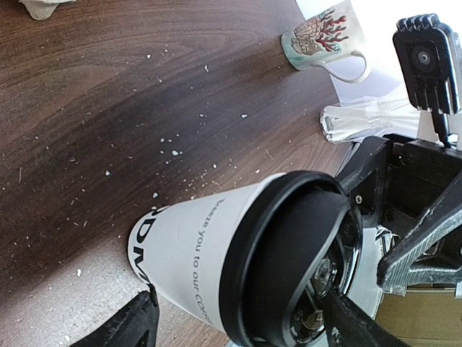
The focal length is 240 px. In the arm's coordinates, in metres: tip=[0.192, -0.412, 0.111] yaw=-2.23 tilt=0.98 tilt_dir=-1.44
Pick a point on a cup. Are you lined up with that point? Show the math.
Cup: pixel (330, 36)
Where the gripper would land if lowered vertically: (240, 304)
Gap right in the picture ≈ 0.203 m
Gap up in the picture ≈ 0.300 m
Picture right, in the arm's axes = (cos(yaw), sin(yaw)) = (cos(-2.23), sin(-2.23)) = (-0.612, -0.790)
Picture up, in the arm's axes = (-sin(yaw), cos(yaw)) = (0.790, -0.612)
Move = gap right * picture right + gap up * picture up = 0.203 * (-0.612, -0.790) + 0.300 * (0.790, -0.612) = (0.113, -0.344) m
Goal = tip + move = (0.192, -0.412) + (0.113, -0.344) = (0.305, -0.756) m
Distance to move = sqrt(0.113^2 + (-0.344)^2) = 0.362 m
Lined up (within 0.02 m)? 0.362 >= 0.02, so no
